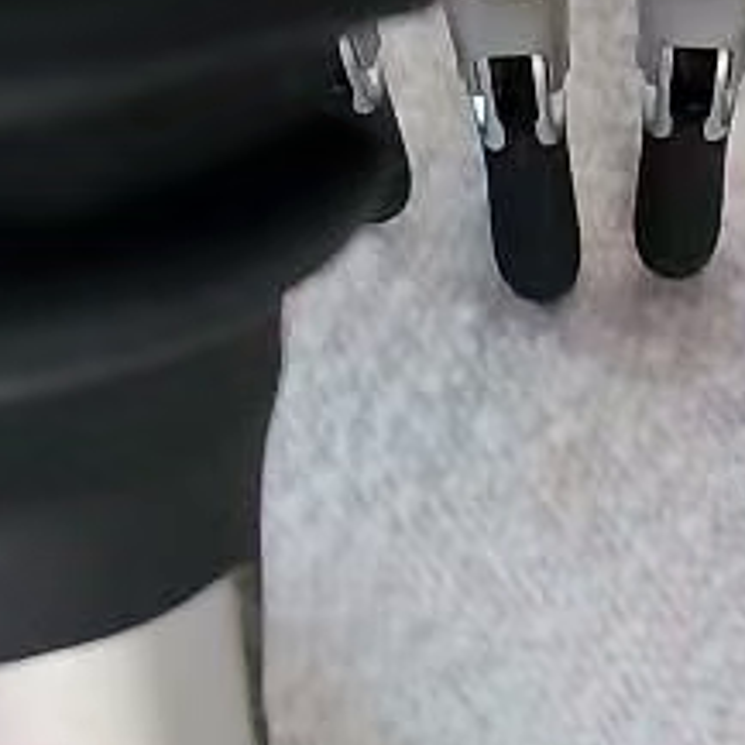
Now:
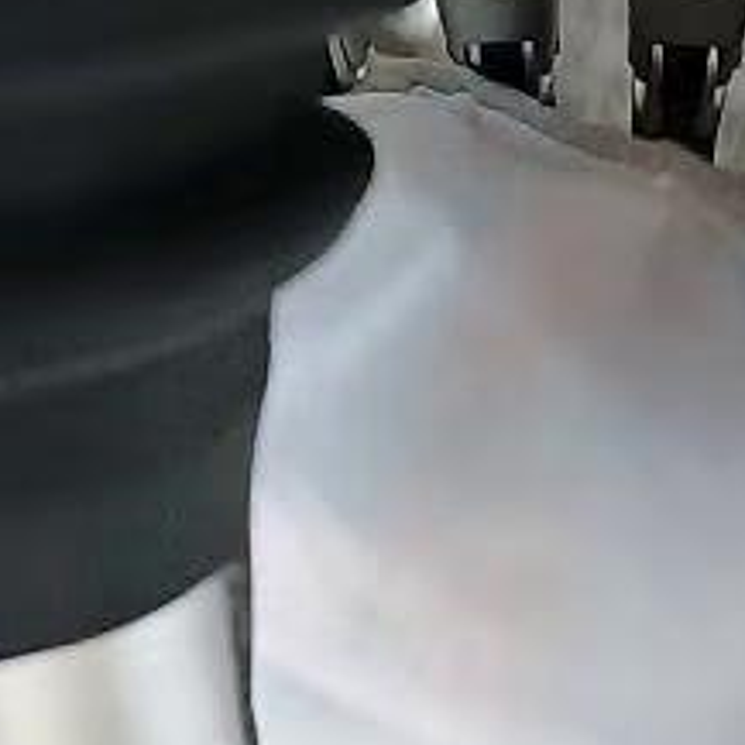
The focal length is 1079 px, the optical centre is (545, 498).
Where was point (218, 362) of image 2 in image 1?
on the gripper
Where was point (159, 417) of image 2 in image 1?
on the gripper
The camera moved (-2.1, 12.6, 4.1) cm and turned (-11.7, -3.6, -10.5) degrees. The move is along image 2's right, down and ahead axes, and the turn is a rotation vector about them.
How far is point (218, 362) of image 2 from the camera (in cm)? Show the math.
Match in image 1: it moves with the camera, so can't triangulate
Estimated depth ≈ 6.1 cm
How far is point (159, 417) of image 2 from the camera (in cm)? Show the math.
Match in image 1: it moves with the camera, so can't triangulate
Estimated depth ≈ 6.0 cm
